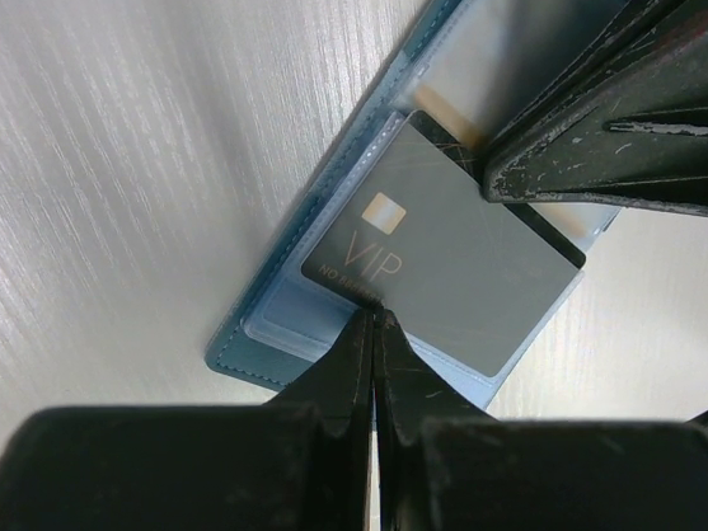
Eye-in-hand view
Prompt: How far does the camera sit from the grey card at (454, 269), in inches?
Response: Roughly 5.9 inches from the viewpoint.

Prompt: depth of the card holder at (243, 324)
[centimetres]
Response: Looks like 14.0 centimetres.

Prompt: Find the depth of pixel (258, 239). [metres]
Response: That's 0.134 metres.

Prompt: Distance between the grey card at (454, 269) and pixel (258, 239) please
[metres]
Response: Close to 0.058 metres.

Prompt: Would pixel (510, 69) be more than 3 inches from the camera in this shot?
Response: Yes

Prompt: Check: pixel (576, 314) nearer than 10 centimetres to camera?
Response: No

